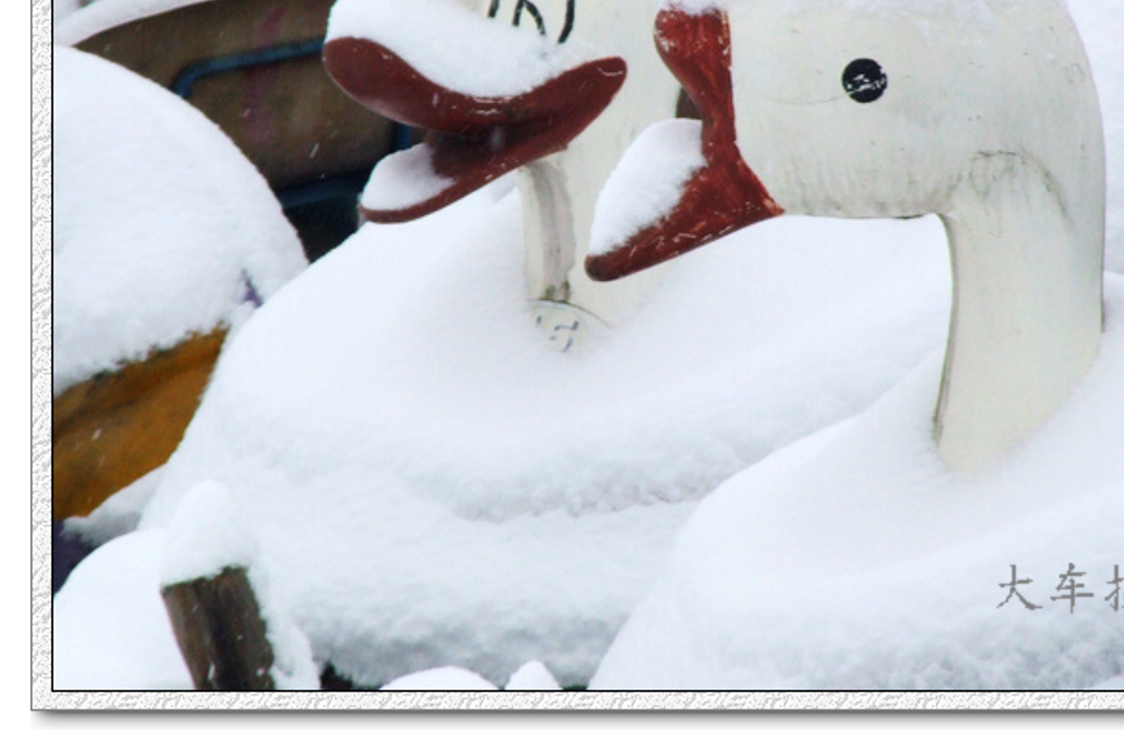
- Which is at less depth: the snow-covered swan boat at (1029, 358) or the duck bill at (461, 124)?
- The snow-covered swan boat
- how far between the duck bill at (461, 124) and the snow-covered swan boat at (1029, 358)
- About 3.9ft
